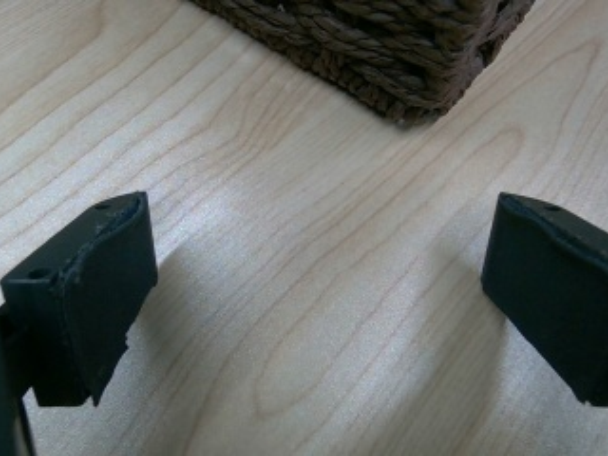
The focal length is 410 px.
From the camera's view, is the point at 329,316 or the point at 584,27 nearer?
the point at 329,316

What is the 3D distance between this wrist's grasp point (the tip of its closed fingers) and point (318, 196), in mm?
11

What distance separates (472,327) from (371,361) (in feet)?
0.087

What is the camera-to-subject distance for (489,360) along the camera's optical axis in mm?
98

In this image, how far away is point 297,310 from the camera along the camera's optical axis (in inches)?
3.98

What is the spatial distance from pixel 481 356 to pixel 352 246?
40 mm

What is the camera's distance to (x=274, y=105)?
12.7 cm

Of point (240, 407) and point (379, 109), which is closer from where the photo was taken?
point (240, 407)

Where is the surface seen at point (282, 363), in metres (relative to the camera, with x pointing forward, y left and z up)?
(0.096, 0.005, -0.032)

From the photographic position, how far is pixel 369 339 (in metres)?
0.099

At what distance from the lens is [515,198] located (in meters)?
0.088

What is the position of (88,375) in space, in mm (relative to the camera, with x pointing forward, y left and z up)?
(65, 35, -24)

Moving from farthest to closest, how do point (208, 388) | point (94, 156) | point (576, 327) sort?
point (94, 156) > point (208, 388) > point (576, 327)

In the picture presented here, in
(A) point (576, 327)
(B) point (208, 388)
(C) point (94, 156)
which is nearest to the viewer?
(A) point (576, 327)

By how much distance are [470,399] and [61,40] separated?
0.529 ft

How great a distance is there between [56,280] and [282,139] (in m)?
0.077

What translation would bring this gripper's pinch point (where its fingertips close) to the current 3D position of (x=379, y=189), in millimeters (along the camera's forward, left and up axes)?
(4, -15, 13)

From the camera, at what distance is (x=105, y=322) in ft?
0.231

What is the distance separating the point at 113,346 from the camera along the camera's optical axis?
73 mm

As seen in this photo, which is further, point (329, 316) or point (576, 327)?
point (329, 316)

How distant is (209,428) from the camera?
89 millimetres

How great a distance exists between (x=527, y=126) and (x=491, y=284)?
2.21 inches

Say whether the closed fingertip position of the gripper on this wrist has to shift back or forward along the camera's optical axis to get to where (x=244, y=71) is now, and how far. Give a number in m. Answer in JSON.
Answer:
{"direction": "forward", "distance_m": 0.020}

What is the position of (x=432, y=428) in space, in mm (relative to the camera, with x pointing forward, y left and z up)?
(91, -28, -44)

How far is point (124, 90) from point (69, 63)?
0.022 meters

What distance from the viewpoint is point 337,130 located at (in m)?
0.123

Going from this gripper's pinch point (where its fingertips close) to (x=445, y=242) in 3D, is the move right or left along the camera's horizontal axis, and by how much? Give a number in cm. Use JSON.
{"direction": "right", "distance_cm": 3.1}
